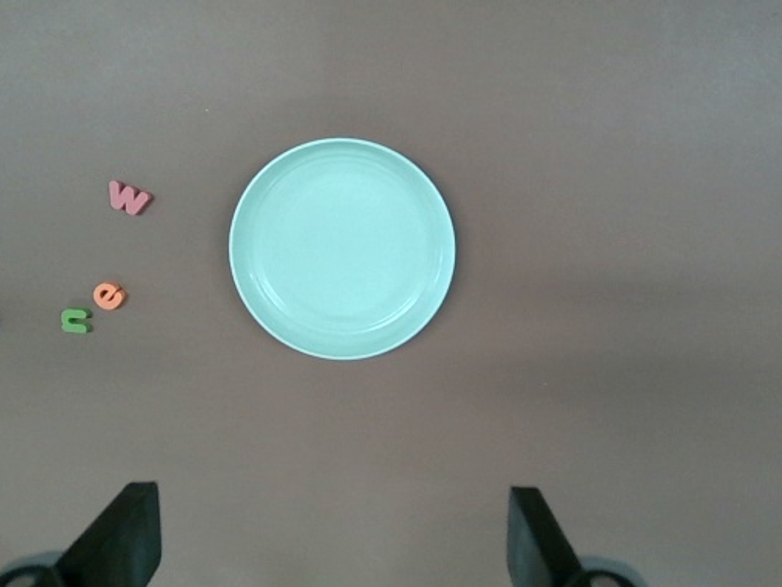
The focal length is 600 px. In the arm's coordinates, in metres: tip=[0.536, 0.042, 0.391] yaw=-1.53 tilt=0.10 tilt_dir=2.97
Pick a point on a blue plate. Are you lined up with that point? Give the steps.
Blue plate: pixel (341, 246)
Going straight down, the gripper lands at: (371, 256)
Gap right in the picture ≈ -0.027 m
Gap up in the picture ≈ 0.010 m
Picture right, in the arm's axes = (cos(yaw), sin(yaw)) = (cos(-1.53), sin(-1.53)) = (0.041, -0.999)
Picture up, in the arm's axes = (-sin(yaw), cos(yaw)) = (0.999, 0.041)
Move = gap right × picture right + gap up × picture up = -0.027 × (0.041, -0.999) + 0.010 × (0.999, 0.041) = (0.009, 0.027) m
Target = tip + move = (0.536, 0.042) + (0.009, 0.027) = (0.545, 0.069) m
Distance to move = √(0.009² + 0.027²) = 0.028 m
Lined up (within 0.02 m)? 0.028 ≥ 0.02, so no
